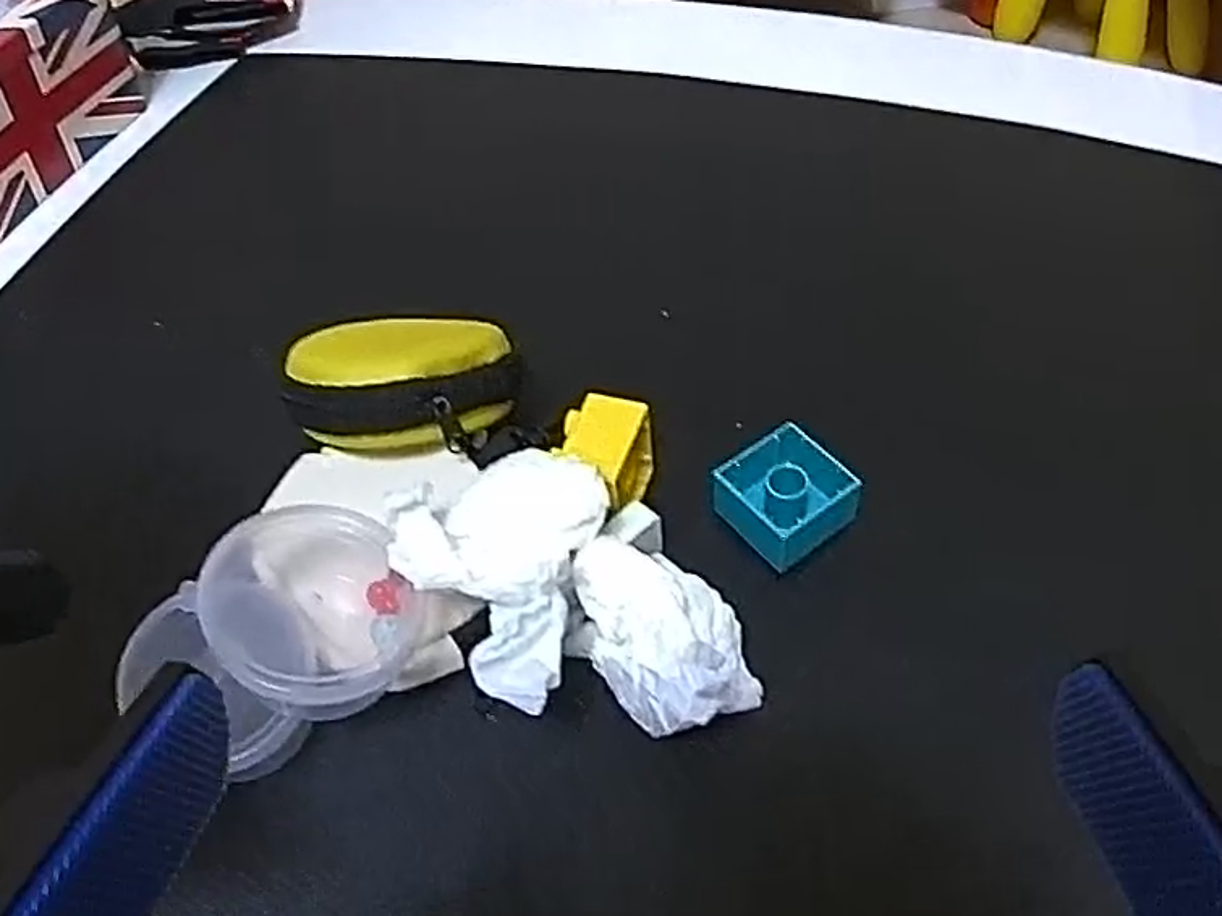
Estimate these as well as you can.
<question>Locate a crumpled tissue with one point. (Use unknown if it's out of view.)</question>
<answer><666, 644></answer>
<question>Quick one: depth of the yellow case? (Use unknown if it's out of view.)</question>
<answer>0.288m</answer>
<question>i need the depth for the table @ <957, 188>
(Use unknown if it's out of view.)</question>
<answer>0.425m</answer>
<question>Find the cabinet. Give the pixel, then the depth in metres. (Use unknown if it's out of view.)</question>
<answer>unknown</answer>
